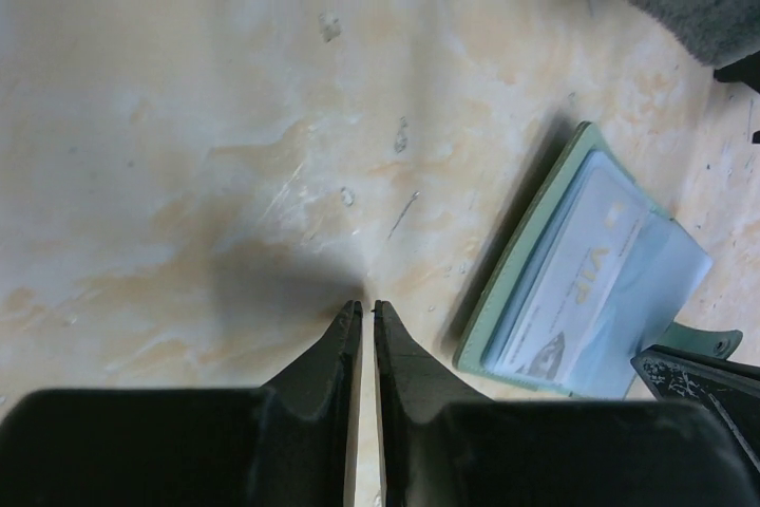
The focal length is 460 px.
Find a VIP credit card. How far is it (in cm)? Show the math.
Location: (609, 211)
Opposite edges: (530, 377), (624, 176)
Size in the image = √((624 − 530)² + (377 − 176)²) = 222 px
Actual size ≈ 9.3 cm
Depth = focal length × actual size / size in the image = 460 × 9.3 / 222 = 19.3 cm
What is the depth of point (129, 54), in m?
0.102
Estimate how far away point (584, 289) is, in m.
0.196
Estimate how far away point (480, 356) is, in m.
0.180
